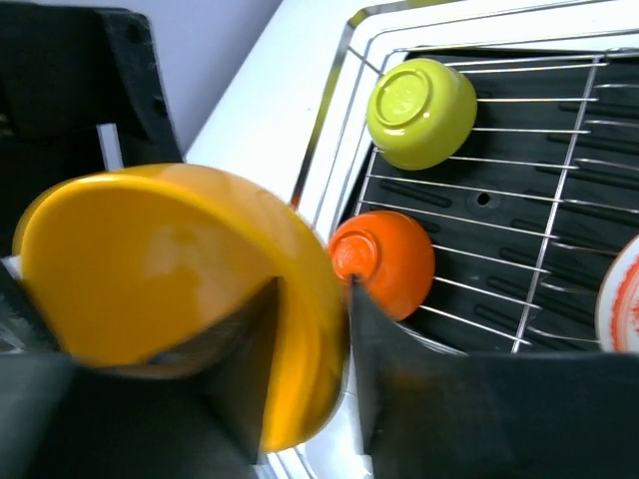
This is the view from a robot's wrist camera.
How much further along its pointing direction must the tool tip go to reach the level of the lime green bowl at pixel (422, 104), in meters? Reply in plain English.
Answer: To be level with the lime green bowl at pixel (422, 104), the gripper must still advance 0.244 m.
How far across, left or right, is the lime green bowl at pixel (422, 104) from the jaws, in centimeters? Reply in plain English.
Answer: Taken left-right from the claw, the lime green bowl at pixel (422, 104) is located 9.1 cm to the right.
